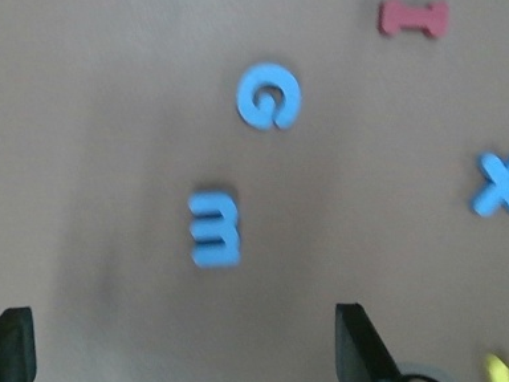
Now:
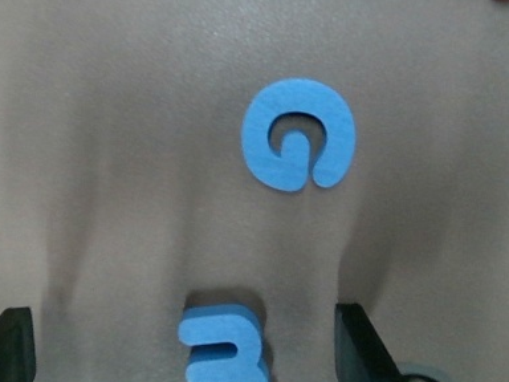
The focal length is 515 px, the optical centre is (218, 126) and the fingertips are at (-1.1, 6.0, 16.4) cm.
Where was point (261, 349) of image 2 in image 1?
[238, 219]
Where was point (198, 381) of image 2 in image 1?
[198, 234]
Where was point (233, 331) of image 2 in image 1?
[221, 206]
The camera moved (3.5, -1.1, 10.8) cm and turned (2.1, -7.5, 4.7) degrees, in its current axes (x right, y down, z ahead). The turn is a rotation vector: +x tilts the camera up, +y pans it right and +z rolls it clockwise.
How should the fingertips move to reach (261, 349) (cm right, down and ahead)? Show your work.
Same point in image 1: (238, 219)
Lens distortion: small
Without the rotation = (238, 219) rotated by (-2.1, 7.5, -4.7) degrees = (315, 235)
Shift in y = 235 - 349 = -114 px
Pixels from centre = 235 - 126 = 109 px
Depth = (focal length × move down - pixels from centre × move ahead) / shift = (515 × (-1.1) - 109 × 10.8) / (-114) = (-566.5 - 1177.2) / (-114) = -1743.7 / (-114) = 15.3 cm
Right of the camera = (x - centre x) × depth / focal length = (261 - 218) × 15.3 / 515 = 1.3 cm
Down from the camera = (y - centre y) × depth / focal length = (349 - 126) × 15.3 / 515 = 6.6 cm
From the fingertips = (right, down, depth) - fingertips = (1.3, 6.6, 15.3) - (-1.1, 6.0, 16.4) = (2.4, 0.6, -1.1) cm
Between the fingers? maybe
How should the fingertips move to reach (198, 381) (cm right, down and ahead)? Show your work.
Same point in image 1: (198, 234)
Lens distortion: small
Without the rotation = (198, 234) rotated by (-2.1, 7.5, -4.7) degrees = (275, 253)
Shift in y = 253 - 381 = -128 px
Pixels from centre = 253 - 126 = 127 px
Depth = (focal length × move down - pixels from centre × move ahead) / shift = (515 × (-1.1) - 127 × 10.8) / (-128) = (-566.5 - 1371.6) / (-128) = -1938.1 / (-128) = 15.1 cm
Right of the camera = (x - centre x) × depth / focal length = (198 - 218) × 15.1 / 515 = -0.6 cm
Down from the camera = (y - centre y) × depth / focal length = (381 - 126) × 15.1 / 515 = 7.5 cm
From the fingertips = (right, down, depth) - fingertips = (-0.6, 7.5, 15.1) - (-1.1, 6.0, 16.4) = (0.5, 1.5, -1.3) cm
Between the fingers? maybe
